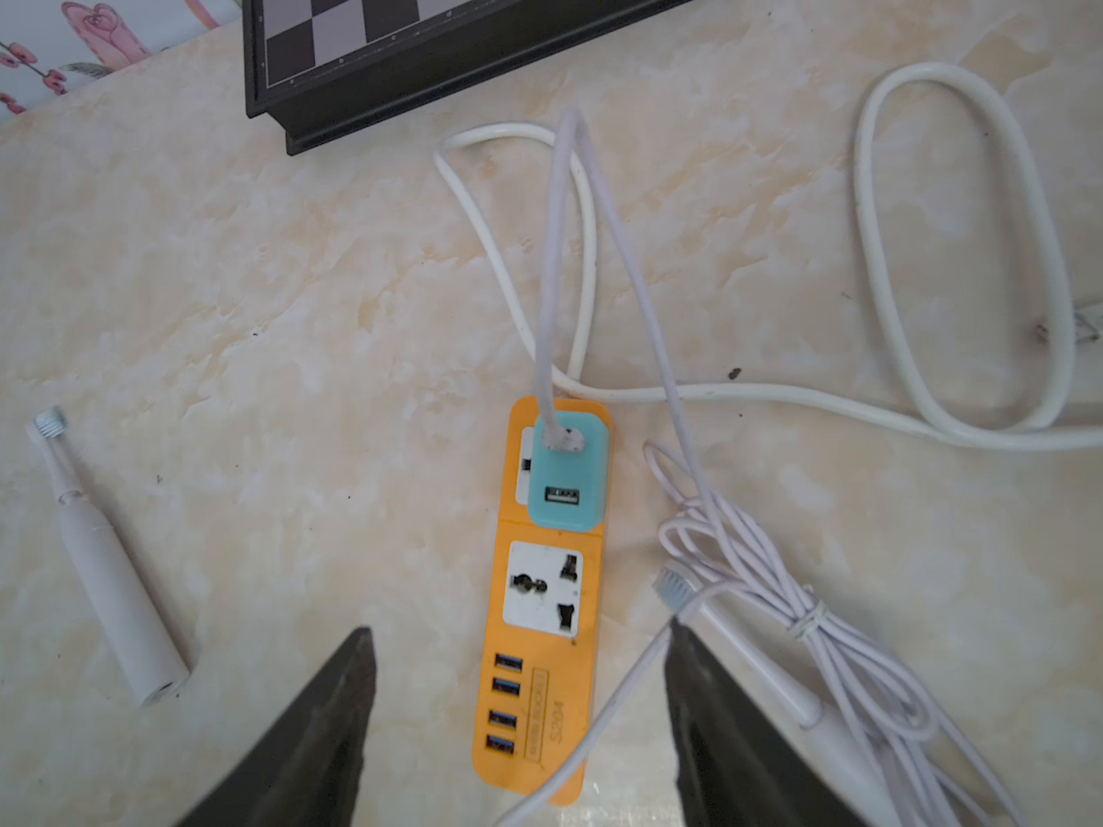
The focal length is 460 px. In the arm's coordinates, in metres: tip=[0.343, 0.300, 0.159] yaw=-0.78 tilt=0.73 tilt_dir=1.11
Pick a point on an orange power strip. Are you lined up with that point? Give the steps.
Orange power strip: at (542, 608)
Going straight down, the gripper lands at: (592, 580)
Error right in the image ≈ -0.022 m
Error up in the image ≈ -0.010 m
Image right, in the arm's axes = (cos(yaw), sin(yaw)) = (cos(-0.78), sin(-0.78)) = (0.711, -0.703)
Image up, in the arm's axes = (-sin(yaw), cos(yaw)) = (0.703, 0.711)
Move = error right * image right + error up * image up = -0.022 * (0.711, -0.703) + (-0.010) * (0.703, 0.711) = (-0.023, 0.008) m
Target = tip + move = (0.343, 0.300) + (-0.023, 0.008) = (0.320, 0.308) m
Length of the move = sqrt((-0.023)^2 + 0.008^2) = 0.024 m
Lined up (within 0.02 m)? 0.024 >= 0.02, so no
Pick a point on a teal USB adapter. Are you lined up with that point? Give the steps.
Teal USB adapter: at (568, 473)
Going straight down, the gripper lands at: (592, 580)
Error right in the image ≈ -0.002 m
Error up in the image ≈ 0.040 m
Image right, in the arm's axes = (cos(yaw), sin(yaw)) = (cos(-0.78), sin(-0.78)) = (0.711, -0.703)
Image up, in the arm's axes = (-sin(yaw), cos(yaw)) = (0.703, 0.711)
Move = error right * image right + error up * image up = -0.002 * (0.711, -0.703) + 0.040 * (0.703, 0.711) = (0.027, 0.030) m
Target = tip + move = (0.343, 0.300) + (0.027, 0.030) = (0.370, 0.330) m
Length of the move = sqrt(0.027^2 + 0.030^2) = 0.040 m
Lined up (within 0.02 m)? 0.040 >= 0.02, so no
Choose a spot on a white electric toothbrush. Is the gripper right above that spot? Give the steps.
White electric toothbrush: at (109, 579)
Going straight down, the gripper lands at: (592, 580)
Error right in the image ≈ -0.289 m
Error up in the image ≈ -0.011 m
Image right, in the arm's axes = (cos(yaw), sin(yaw)) = (cos(-0.78), sin(-0.78)) = (0.711, -0.703)
Image up, in the arm's axes = (-sin(yaw), cos(yaw)) = (0.703, 0.711)
Move = error right * image right + error up * image up = -0.289 * (0.711, -0.703) + (-0.011) * (0.703, 0.711) = (-0.213, 0.195) m
Target = tip + move = (0.343, 0.300) + (-0.213, 0.195) = (0.130, 0.495) m
Length of the move = sqrt((-0.213)^2 + 0.195^2) = 0.289 m
Lined up (within 0.02 m)? 0.289 >= 0.02, so no
